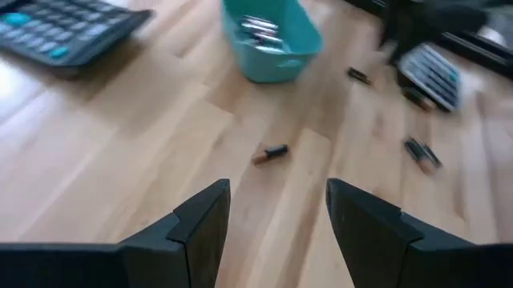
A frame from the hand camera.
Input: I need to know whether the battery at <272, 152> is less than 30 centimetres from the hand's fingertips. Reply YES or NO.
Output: YES
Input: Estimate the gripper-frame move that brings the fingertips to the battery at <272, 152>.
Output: right: 0.4 centimetres, then down: 4.8 centimetres, then forward: 16.9 centimetres
